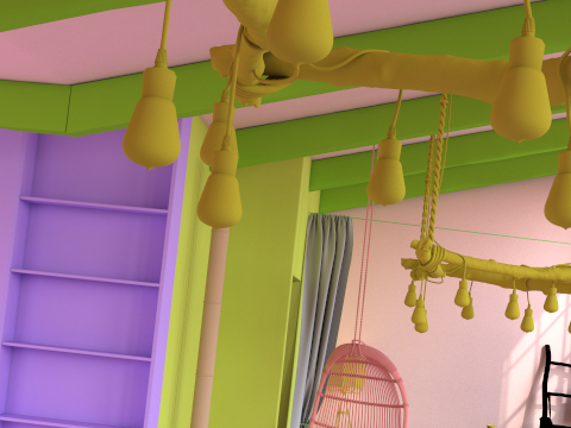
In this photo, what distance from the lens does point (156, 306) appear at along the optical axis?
6.86m

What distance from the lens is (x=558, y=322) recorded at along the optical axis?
11.7 m

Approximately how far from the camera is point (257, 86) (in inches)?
113

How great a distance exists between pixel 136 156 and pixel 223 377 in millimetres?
7077

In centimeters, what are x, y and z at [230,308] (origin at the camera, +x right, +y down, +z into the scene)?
(-46, 79, 878)

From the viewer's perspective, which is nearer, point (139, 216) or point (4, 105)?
point (4, 105)

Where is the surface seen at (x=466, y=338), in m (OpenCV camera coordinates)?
(2.03, 1.39, 11.81)

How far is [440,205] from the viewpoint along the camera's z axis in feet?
39.3

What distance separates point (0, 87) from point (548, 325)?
7.59 metres

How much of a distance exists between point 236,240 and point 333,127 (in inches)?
59.0

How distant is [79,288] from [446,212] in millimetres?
6007

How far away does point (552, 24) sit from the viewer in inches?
229

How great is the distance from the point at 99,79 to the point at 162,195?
1.18 metres

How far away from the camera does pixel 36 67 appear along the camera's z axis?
5.59 m

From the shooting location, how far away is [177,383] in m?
7.46

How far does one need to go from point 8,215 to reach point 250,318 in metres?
2.65

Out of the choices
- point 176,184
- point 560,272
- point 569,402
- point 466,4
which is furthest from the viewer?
point 569,402

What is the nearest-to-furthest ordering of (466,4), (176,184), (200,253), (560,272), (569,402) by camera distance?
(466,4) → (176,184) → (560,272) → (200,253) → (569,402)

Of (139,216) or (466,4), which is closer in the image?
(466,4)

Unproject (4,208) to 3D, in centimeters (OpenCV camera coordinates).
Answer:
(-181, -3, 674)

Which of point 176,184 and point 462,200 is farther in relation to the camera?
point 462,200

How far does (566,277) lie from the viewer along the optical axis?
7.20 meters

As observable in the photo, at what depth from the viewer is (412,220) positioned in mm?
12000
